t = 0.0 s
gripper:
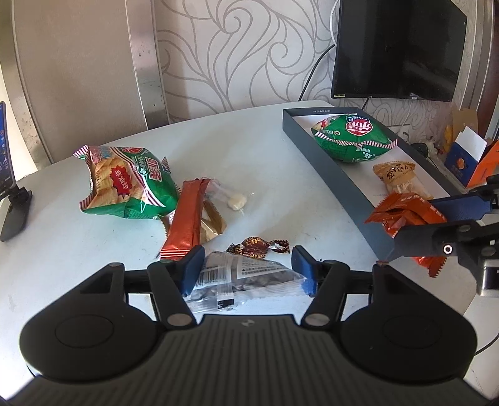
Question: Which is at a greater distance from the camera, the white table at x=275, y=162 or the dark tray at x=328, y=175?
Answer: The white table

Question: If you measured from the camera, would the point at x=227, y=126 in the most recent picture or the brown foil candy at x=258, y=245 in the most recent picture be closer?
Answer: The brown foil candy at x=258, y=245 in the most recent picture

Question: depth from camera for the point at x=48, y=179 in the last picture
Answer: 32.7 centimetres

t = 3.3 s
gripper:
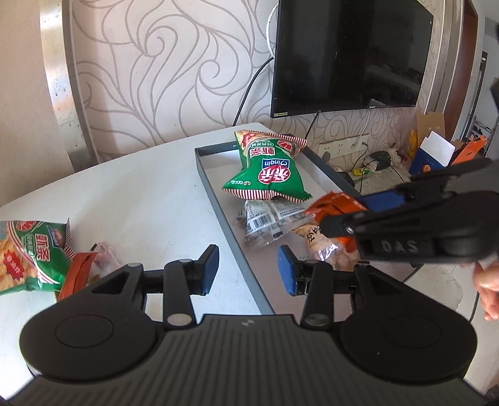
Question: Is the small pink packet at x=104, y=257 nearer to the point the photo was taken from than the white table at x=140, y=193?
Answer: Yes

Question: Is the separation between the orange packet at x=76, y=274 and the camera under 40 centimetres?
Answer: Yes

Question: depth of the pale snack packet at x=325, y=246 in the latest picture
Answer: 22.1 centimetres

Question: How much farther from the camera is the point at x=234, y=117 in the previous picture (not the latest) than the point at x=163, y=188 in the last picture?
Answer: 12.6 centimetres

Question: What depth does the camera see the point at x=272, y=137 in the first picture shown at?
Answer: 39.3 centimetres

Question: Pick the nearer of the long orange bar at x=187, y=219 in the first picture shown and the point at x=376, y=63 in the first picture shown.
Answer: The long orange bar at x=187, y=219 in the first picture shown

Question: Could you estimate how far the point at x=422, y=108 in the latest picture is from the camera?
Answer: 118.3 centimetres

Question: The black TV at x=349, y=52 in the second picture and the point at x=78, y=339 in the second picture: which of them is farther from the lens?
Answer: The black TV at x=349, y=52 in the second picture

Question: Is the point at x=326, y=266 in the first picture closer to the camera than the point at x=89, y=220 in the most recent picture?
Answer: Yes

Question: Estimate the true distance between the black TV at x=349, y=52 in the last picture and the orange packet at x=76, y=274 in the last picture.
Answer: 78.3 centimetres

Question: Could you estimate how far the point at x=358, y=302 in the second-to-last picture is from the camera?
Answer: 17.6 centimetres

